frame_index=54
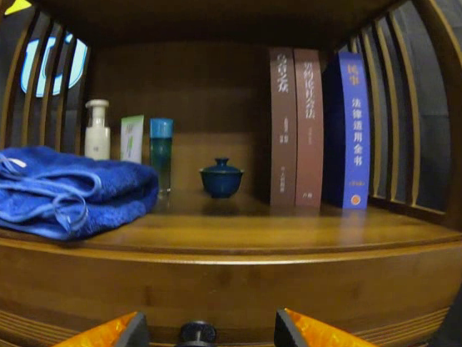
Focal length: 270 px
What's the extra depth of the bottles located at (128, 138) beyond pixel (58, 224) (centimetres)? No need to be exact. 24 centimetres
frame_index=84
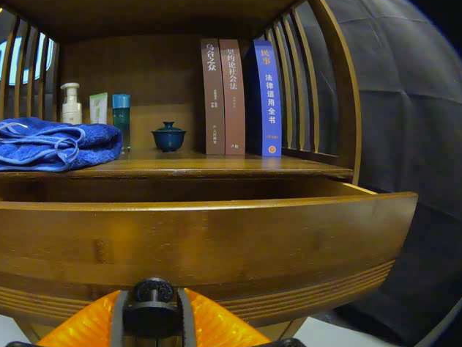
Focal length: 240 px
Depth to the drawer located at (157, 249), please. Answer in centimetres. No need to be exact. 13 centimetres
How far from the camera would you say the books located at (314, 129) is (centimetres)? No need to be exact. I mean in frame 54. 36 centimetres
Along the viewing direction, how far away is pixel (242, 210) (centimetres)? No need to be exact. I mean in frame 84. 14 centimetres
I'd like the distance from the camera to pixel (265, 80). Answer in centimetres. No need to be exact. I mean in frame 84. 42 centimetres
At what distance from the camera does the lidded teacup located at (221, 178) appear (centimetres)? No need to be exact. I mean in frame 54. 40 centimetres
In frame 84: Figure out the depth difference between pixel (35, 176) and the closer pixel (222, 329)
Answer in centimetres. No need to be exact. 11 centimetres
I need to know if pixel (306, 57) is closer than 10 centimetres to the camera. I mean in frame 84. nope
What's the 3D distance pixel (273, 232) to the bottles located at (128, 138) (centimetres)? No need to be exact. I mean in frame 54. 30 centimetres
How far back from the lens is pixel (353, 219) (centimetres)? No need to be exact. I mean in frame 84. 17 centimetres
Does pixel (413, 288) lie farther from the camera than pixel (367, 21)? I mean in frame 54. nope
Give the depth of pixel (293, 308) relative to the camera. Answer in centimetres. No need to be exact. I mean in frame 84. 16 centimetres
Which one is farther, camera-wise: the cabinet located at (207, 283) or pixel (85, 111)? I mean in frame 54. pixel (85, 111)
